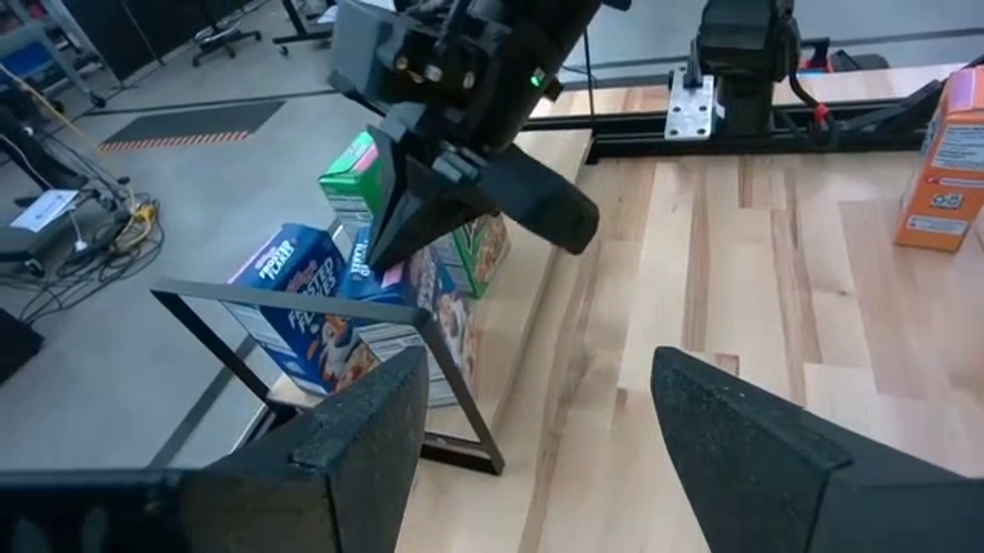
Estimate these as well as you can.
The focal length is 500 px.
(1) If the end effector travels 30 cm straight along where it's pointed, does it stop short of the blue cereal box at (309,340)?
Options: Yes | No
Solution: No
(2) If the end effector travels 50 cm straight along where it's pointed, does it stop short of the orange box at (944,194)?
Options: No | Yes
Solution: No
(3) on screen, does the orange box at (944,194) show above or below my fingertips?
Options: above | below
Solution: above
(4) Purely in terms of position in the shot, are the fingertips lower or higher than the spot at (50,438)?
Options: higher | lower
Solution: higher
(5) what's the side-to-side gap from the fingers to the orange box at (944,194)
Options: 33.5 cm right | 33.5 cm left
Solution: 33.5 cm right
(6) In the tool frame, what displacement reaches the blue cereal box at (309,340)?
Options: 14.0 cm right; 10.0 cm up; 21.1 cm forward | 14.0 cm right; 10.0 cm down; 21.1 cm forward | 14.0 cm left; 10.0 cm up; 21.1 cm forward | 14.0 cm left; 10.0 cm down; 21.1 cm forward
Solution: 14.0 cm left; 10.0 cm down; 21.1 cm forward
